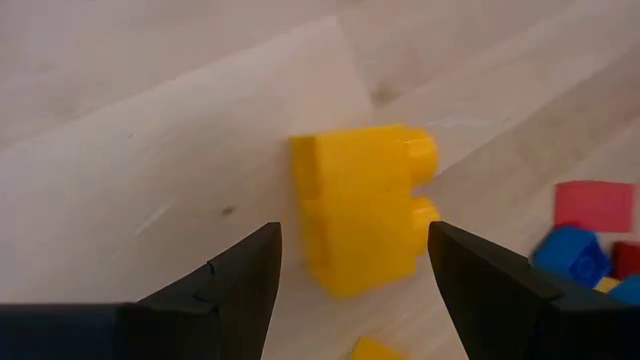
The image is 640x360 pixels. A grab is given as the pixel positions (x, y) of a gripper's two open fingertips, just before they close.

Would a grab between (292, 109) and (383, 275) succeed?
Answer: Yes

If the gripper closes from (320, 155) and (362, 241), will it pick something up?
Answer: No

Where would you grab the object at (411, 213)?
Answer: [[271, 213], [427, 187]]

